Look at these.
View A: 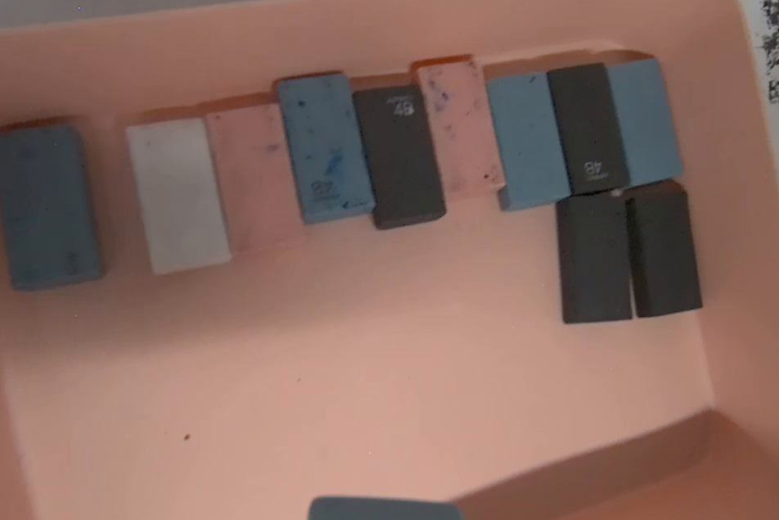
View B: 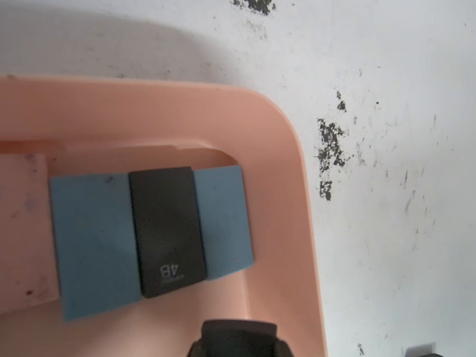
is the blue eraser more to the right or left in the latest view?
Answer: left
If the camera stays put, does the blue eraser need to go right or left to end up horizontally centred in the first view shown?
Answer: left
